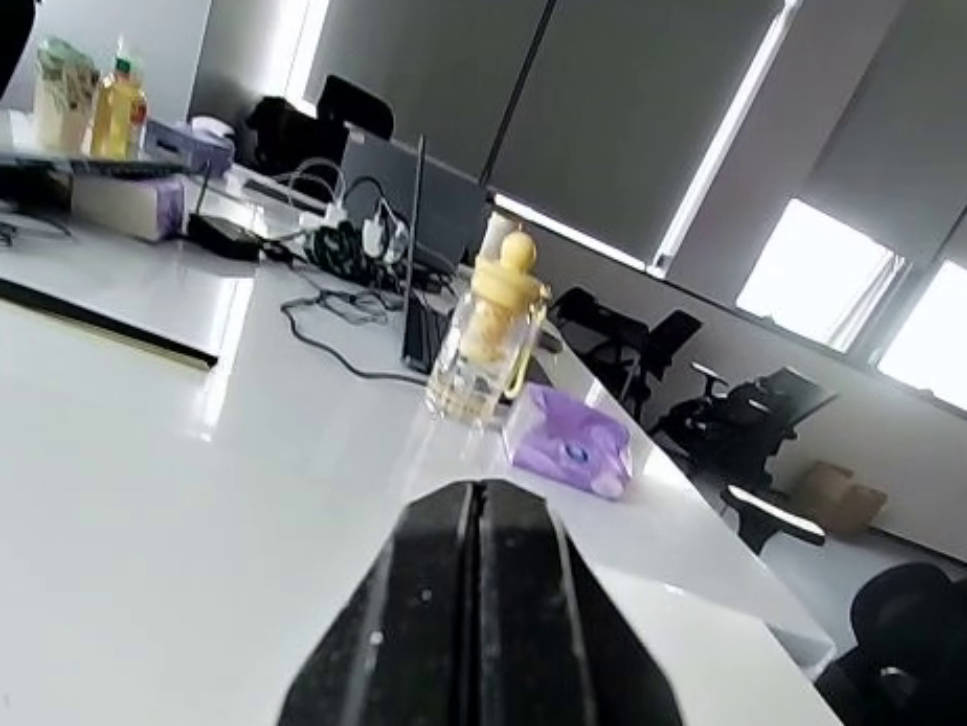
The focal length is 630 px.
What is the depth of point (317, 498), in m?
0.41
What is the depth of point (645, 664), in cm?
6.5
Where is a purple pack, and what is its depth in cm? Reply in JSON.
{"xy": [564, 440], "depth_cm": 60.2}
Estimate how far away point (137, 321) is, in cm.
54.3
